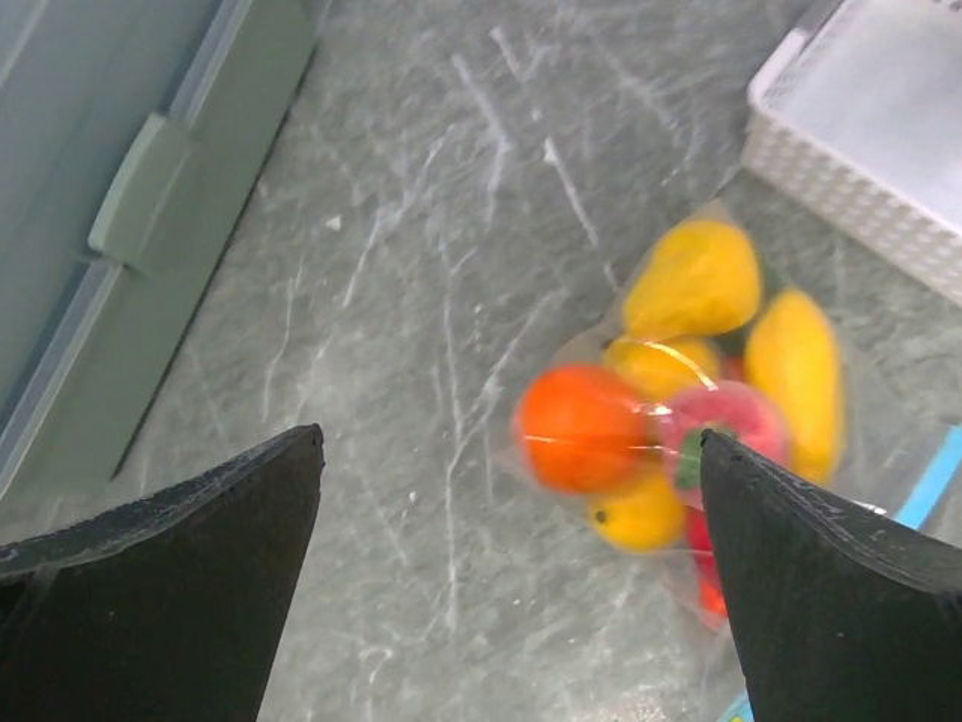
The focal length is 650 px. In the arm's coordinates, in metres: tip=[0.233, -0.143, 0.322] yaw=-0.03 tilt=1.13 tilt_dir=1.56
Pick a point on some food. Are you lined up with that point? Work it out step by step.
Food: at (579, 421)
Where the gripper would land if lowered vertically: (541, 490)
Offset right in the picture ≈ 0.021 m
Offset up in the picture ≈ 0.035 m
Picture right, in the arm's axes = (cos(yaw), sin(yaw)) = (cos(-0.03), sin(-0.03)) = (1.000, -0.030)
Picture up, in the arm's axes = (-sin(yaw), cos(yaw)) = (0.030, 1.000)
Move = offset right × picture right + offset up × picture up = 0.021 × (1.000, -0.030) + 0.035 × (0.030, 1.000) = (0.022, 0.034) m
Target = tip + move = (0.233, -0.143) + (0.022, 0.034) = (0.255, -0.109) m
Distance to move = √(0.022² + 0.034²) = 0.040 m
Lined up (within 0.02 m)? 0.040 ≥ 0.02, so no
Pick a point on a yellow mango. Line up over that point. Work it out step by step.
Yellow mango: at (695, 292)
Where the gripper would land if lowered vertically: (541, 490)
Offset right in the picture ≈ 0.088 m
Offset up in the picture ≈ 0.112 m
Picture right, in the arm's axes = (cos(yaw), sin(yaw)) = (cos(-0.03), sin(-0.03)) = (1.000, -0.030)
Picture up, in the arm's axes = (-sin(yaw), cos(yaw)) = (0.030, 1.000)
Move = offset right × picture right + offset up × picture up = 0.088 × (1.000, -0.030) + 0.112 × (0.030, 1.000) = (0.091, 0.109) m
Target = tip + move = (0.233, -0.143) + (0.091, 0.109) = (0.324, -0.034) m
Distance to move = √(0.091² + 0.109²) = 0.142 m
Lined up to begin with (within 0.02 m)? 0.142 ≥ 0.02, so no
